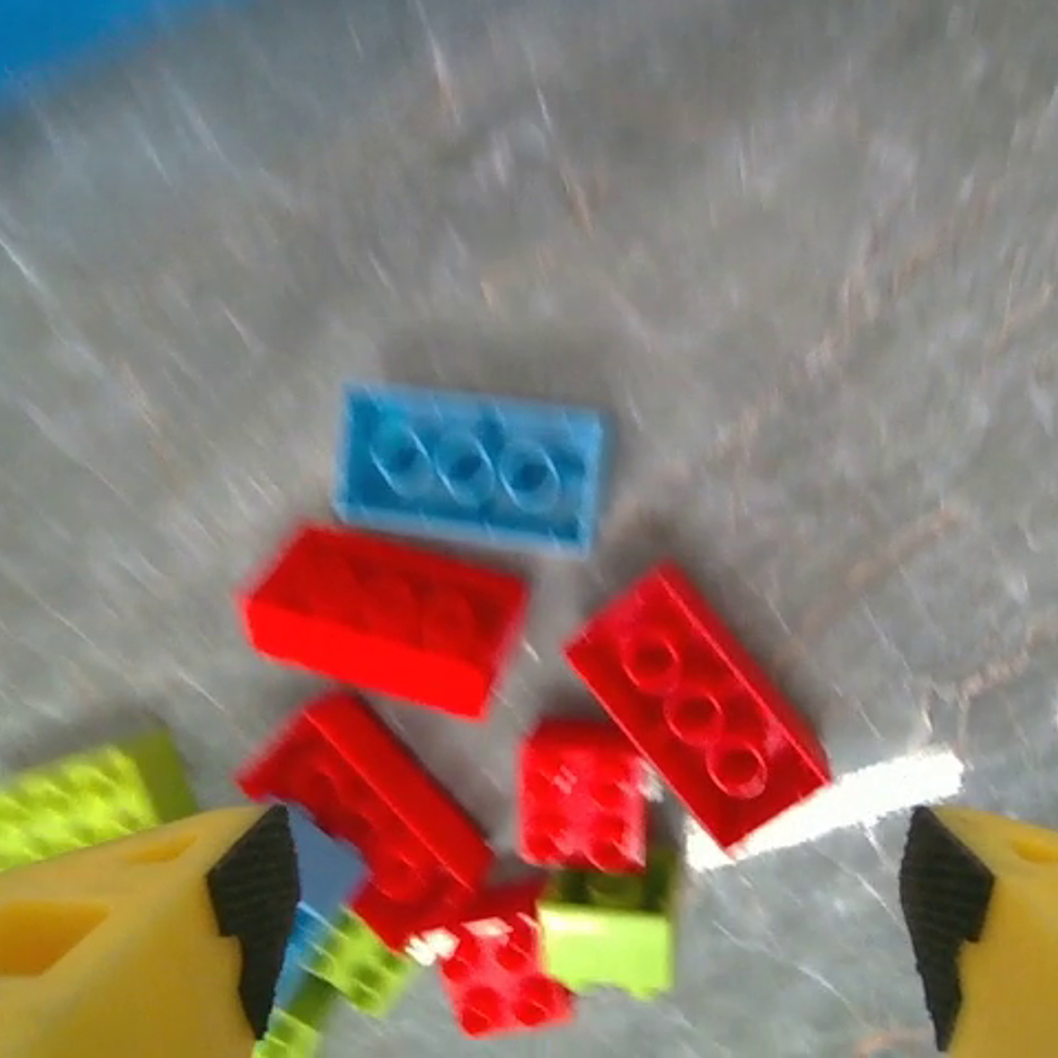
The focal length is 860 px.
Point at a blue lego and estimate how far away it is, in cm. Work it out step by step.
Location: (470, 468)
Endpoints: (342, 452), (602, 485)
Size in pixels = √((602 - 342)² + (485 - 452)²) = 262 px
True size ≈ 6.5 cm
Depth = focal length × true size / size in pixels = 860 × 6.5 / 262 = 21.3 cm
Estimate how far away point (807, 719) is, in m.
0.220
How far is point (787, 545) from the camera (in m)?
0.215
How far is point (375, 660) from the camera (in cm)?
20.6
